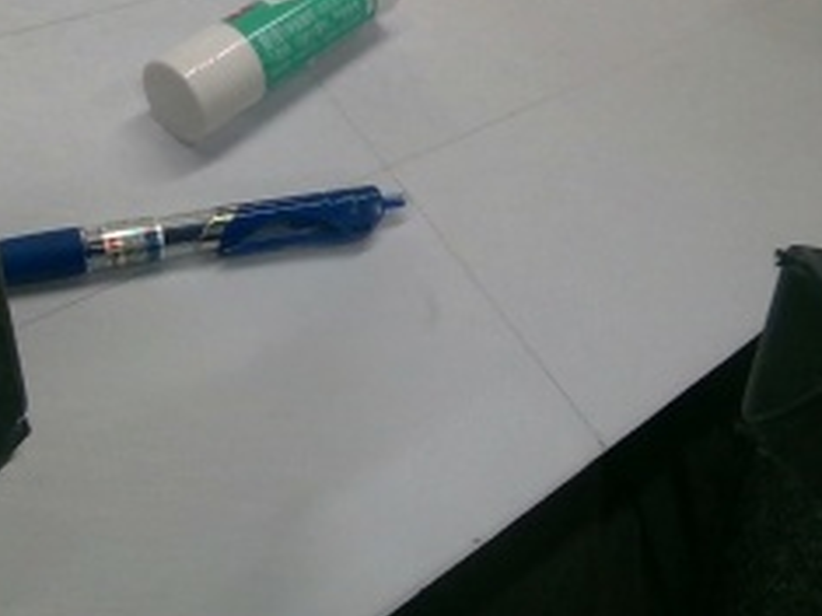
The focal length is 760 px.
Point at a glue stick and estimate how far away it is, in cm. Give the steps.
Location: (204, 82)
Opposite edges: (250, 3), (295, 70)
Size in pixels = √((295 − 250)² + (70 − 3)²) = 81 px
Actual size ≈ 2.3 cm
Depth = focal length × actual size ÷ size in pixels = 760 × 2.3 ÷ 81 = 21.6 cm
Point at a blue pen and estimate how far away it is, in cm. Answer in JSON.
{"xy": [323, 218], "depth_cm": 21.7}
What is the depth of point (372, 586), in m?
0.181
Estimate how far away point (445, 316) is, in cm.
22.1
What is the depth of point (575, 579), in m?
0.266
